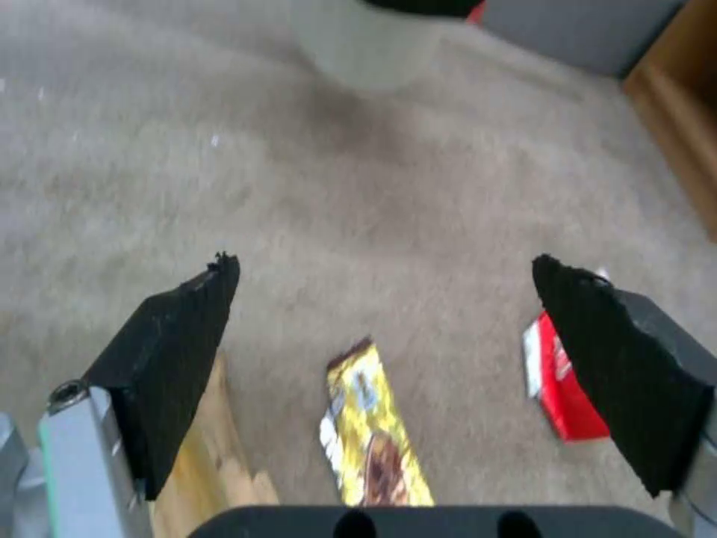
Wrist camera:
Range to the spot at 447,285?
46.0 cm
What's the distance to the spot at 176,104 from the camera position?
44.4 cm
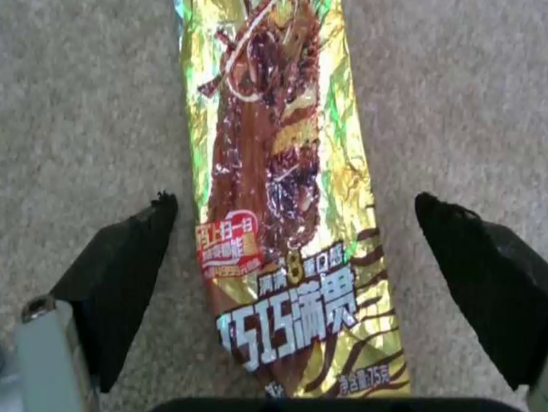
Range to the spot at 84,175?
11.9 cm
What's the distance to the spot at 424,319 from the camera position?
13.7 cm
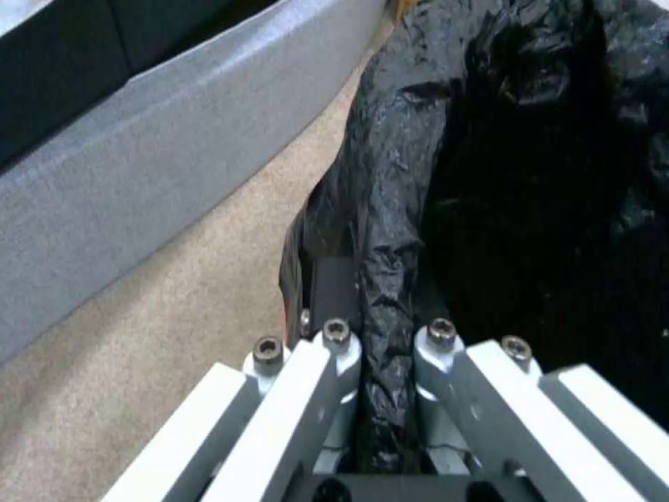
Range to the spot at 1,405?
39.1 cm
What's the distance to the spot at 111,354 from the camera position?
43.2 cm
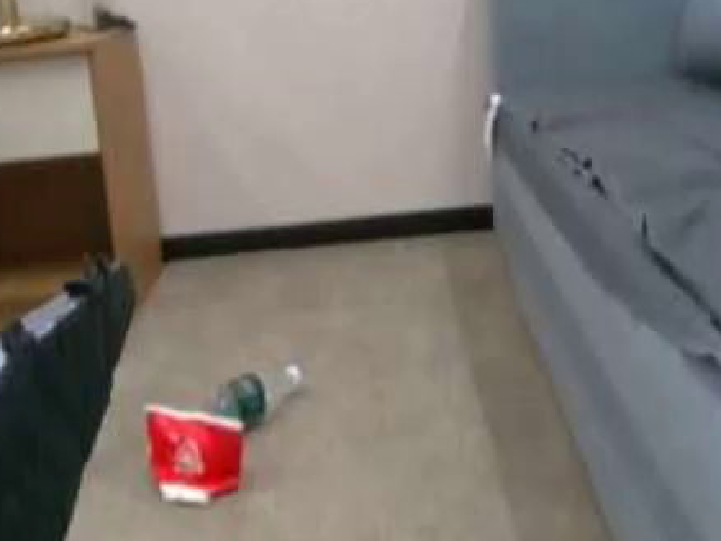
Range to the spot at 254,400?
126.4 cm
What's the distance to the spot at 323,182 from the camera position?
195.7 cm
